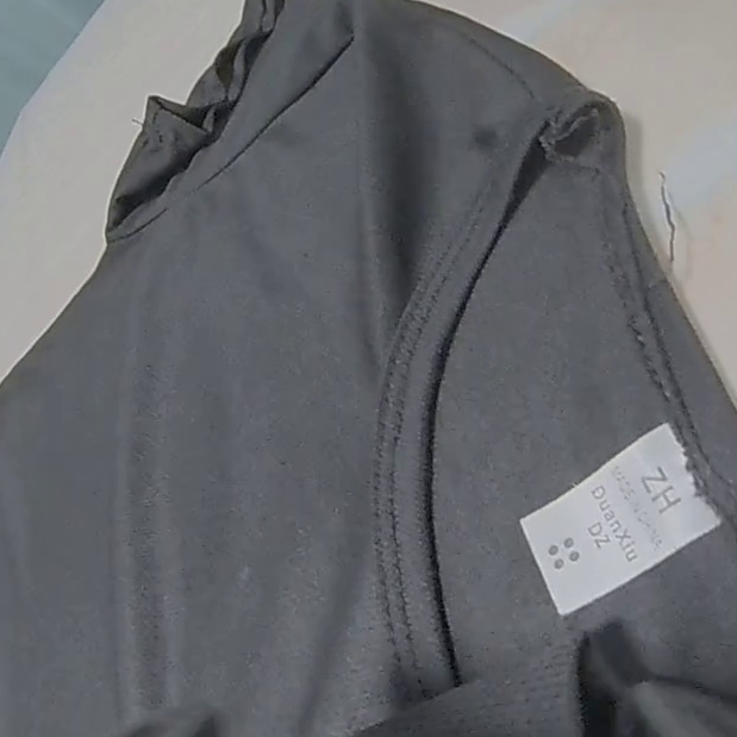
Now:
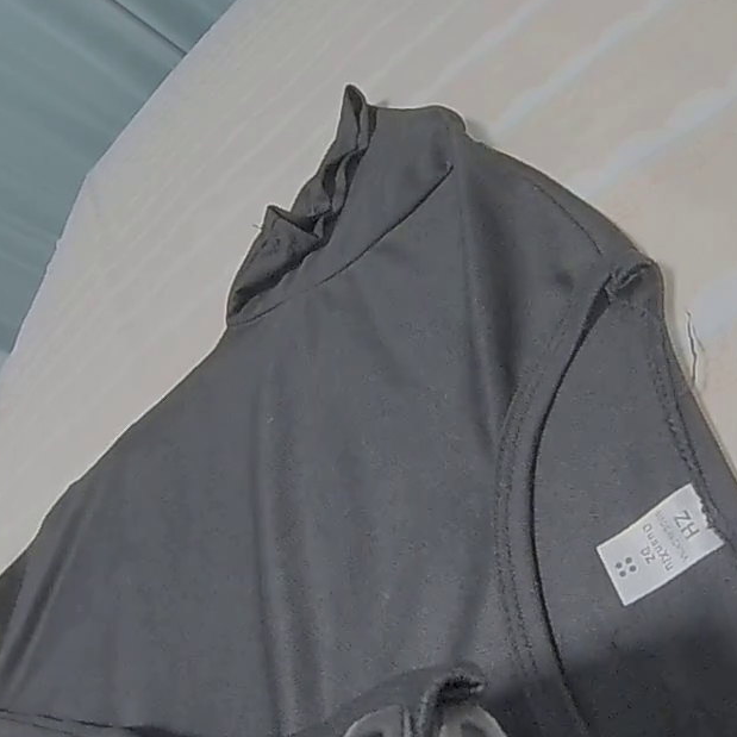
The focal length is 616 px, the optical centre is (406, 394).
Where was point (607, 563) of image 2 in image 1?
[536, 547]
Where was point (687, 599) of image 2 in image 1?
[660, 611]
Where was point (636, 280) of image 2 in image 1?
[584, 126]
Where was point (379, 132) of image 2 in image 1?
[286, 10]
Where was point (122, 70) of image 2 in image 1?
[62, 5]
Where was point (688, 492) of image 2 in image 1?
[664, 437]
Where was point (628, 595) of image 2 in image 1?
[565, 599]
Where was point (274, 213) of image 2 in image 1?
[157, 105]
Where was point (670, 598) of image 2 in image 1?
[633, 607]
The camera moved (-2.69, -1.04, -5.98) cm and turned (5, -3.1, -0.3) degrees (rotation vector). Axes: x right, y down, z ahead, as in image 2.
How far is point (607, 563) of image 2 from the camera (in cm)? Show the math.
Same point in image 1: (536, 547)
Lens distortion: too large to triangulate
Estimated depth ~ 16.3 cm
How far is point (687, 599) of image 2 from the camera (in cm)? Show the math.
Same point in image 1: (660, 611)
Lens distortion: too large to triangulate
Estimated depth ~ 14.4 cm
